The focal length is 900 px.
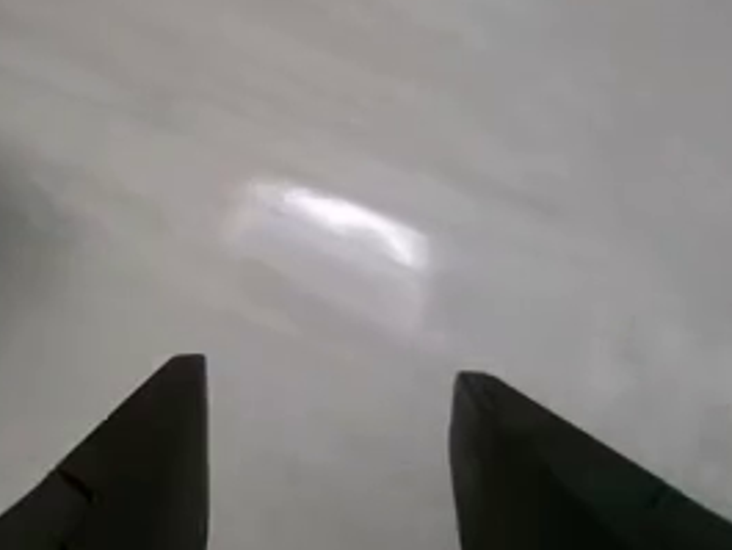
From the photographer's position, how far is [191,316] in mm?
224

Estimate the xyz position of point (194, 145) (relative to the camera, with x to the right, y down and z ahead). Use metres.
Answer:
(-0.046, -0.035, 0.233)

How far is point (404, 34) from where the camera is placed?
23.6 cm

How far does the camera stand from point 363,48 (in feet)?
0.773

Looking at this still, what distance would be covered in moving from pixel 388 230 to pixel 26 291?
0.317ft

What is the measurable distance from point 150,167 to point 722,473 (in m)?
0.156

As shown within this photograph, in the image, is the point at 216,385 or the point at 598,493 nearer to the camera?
the point at 598,493

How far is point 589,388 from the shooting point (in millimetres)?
216

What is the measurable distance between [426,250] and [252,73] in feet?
0.219

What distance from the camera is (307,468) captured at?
0.707 feet

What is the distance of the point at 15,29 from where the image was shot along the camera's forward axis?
0.798 feet

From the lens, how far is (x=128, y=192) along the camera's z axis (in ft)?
0.760

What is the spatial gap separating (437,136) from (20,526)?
0.587ft

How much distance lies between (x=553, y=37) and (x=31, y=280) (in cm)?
14.9

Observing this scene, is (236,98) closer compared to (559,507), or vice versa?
(559,507)

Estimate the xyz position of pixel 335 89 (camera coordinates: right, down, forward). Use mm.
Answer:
(-9, -48, 234)

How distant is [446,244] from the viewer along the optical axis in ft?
0.735

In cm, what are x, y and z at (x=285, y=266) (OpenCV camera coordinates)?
(-2.1, -0.2, 22.5)

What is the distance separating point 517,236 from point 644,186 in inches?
1.27

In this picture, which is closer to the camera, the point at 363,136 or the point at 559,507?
the point at 559,507

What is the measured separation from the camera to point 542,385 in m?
0.216
